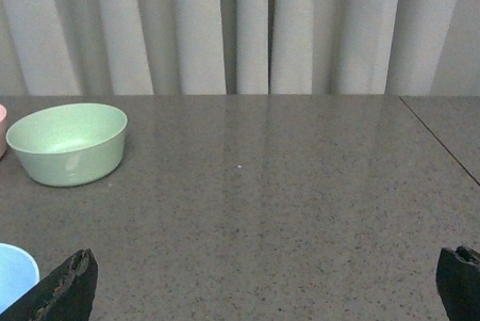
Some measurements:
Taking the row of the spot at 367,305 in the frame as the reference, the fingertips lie above it.
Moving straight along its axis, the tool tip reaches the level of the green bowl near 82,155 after 263 mm.
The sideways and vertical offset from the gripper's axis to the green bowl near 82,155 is 136 mm to the left and 118 mm down.
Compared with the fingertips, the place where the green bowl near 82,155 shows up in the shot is higher.
